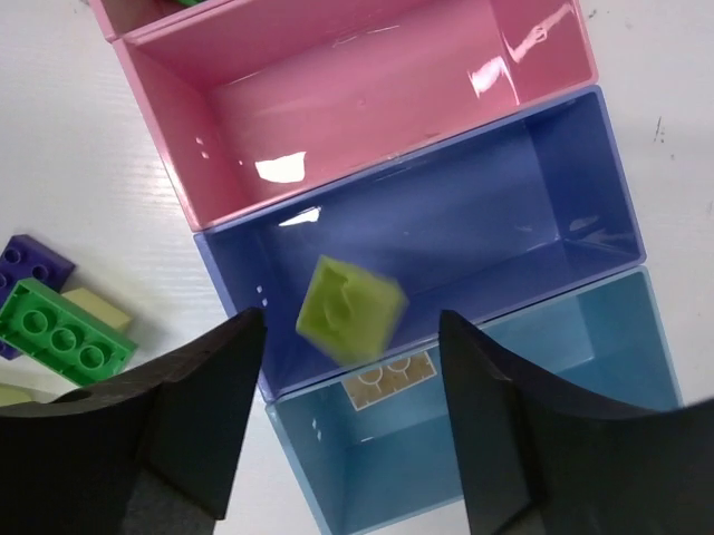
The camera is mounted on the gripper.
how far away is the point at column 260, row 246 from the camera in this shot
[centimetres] 23.7
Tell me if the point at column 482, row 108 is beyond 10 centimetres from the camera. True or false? True.
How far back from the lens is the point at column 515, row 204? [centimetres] 24.0
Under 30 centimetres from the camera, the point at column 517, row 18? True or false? True.
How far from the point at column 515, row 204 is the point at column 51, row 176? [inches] 9.9
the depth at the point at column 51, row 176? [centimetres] 23.3
